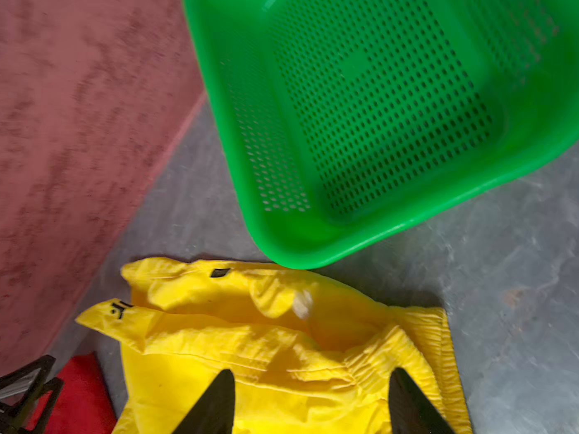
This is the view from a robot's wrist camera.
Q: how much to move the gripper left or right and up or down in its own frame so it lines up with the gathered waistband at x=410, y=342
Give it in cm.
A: 8 centimeters right; 7 centimeters down
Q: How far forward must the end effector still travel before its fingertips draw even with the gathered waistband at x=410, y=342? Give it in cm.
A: 8 centimeters
